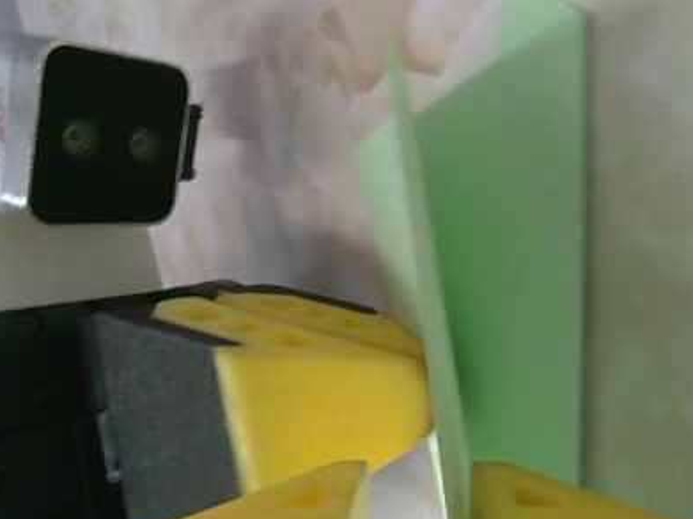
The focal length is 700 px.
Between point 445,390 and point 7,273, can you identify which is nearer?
point 445,390

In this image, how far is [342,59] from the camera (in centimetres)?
15.9

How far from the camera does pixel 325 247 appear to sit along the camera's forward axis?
0.631ft

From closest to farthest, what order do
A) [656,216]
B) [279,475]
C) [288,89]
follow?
[656,216]
[279,475]
[288,89]

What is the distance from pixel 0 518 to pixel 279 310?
6.9 cm

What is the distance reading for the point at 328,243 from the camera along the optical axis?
189 mm

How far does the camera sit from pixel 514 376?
0.13 m

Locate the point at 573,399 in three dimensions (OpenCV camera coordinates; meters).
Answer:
(0.039, 0.024, 0.119)

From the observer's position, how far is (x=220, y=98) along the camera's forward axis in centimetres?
23.2

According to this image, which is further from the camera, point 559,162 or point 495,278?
point 495,278

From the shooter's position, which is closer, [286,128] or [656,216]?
[656,216]

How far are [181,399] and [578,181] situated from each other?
8.2 centimetres

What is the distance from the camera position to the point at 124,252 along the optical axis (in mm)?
190

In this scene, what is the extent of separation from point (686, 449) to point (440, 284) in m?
0.06

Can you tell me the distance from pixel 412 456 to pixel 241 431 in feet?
0.22

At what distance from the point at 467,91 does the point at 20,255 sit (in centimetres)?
11.5

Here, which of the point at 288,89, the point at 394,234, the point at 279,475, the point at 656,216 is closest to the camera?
the point at 656,216

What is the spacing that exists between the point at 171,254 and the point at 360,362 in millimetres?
227

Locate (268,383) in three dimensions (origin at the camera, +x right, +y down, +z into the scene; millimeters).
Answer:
(-14, 22, 127)

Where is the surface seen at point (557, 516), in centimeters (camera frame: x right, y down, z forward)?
(2.2, 2.7, 7.3)

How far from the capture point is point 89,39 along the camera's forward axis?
37.7 centimetres

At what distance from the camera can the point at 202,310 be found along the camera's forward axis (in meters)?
0.16

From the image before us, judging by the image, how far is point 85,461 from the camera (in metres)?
0.16
